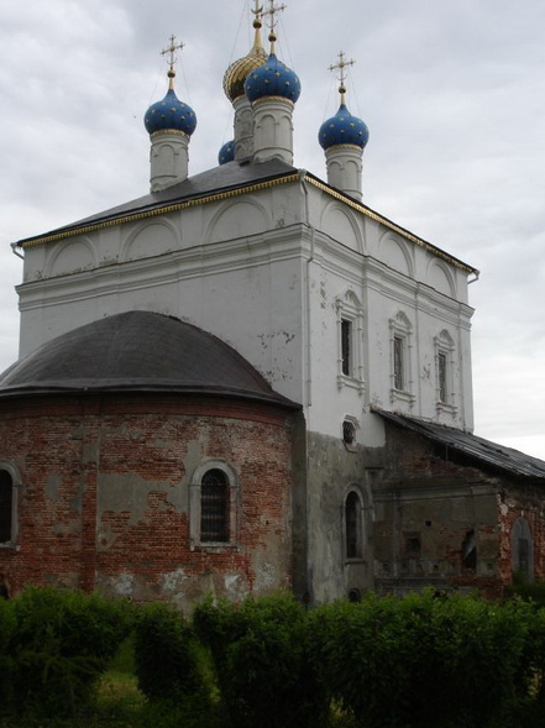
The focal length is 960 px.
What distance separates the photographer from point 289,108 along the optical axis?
19912 mm

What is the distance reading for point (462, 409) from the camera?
21319 mm

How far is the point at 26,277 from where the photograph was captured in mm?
19884

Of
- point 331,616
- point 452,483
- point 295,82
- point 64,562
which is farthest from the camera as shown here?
point 295,82

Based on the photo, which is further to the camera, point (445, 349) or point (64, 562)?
point (445, 349)

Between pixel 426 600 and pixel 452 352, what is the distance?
1464 centimetres

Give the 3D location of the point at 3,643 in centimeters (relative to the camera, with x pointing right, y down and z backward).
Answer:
(-244, 253, -871)

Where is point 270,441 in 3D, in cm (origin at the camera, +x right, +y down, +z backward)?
(-4, 123, -1518)

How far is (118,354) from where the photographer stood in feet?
48.4

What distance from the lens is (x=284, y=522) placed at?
50.0ft

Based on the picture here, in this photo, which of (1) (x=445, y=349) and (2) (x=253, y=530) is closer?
(2) (x=253, y=530)

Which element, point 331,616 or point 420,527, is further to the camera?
point 420,527

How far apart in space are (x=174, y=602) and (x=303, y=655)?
6505 millimetres

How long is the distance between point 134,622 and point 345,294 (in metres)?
9.68

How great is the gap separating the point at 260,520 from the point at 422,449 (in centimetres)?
389

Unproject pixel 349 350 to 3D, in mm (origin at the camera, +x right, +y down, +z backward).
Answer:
(1401, -249, -17510)

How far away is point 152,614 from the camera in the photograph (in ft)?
28.1

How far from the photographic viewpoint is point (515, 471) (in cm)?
1629

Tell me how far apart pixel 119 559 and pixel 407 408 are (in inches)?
294

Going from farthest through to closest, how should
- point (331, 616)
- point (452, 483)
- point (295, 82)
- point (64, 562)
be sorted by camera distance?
point (295, 82) → point (452, 483) → point (64, 562) → point (331, 616)

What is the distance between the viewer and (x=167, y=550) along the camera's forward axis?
13752mm

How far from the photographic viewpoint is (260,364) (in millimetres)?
16392

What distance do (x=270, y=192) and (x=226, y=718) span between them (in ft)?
35.6
